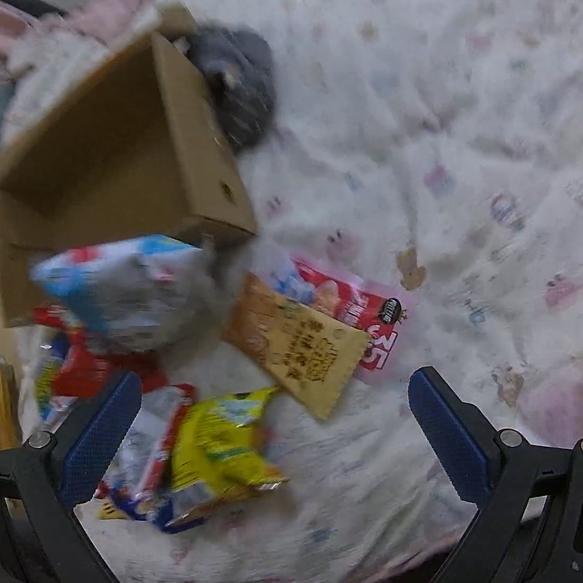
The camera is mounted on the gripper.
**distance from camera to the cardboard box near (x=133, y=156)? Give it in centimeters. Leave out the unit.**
30.7

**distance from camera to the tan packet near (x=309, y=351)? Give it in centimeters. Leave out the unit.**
20.1

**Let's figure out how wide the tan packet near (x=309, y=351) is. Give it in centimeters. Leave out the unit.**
5.2

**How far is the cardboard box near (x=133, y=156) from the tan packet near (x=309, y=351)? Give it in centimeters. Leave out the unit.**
26.8

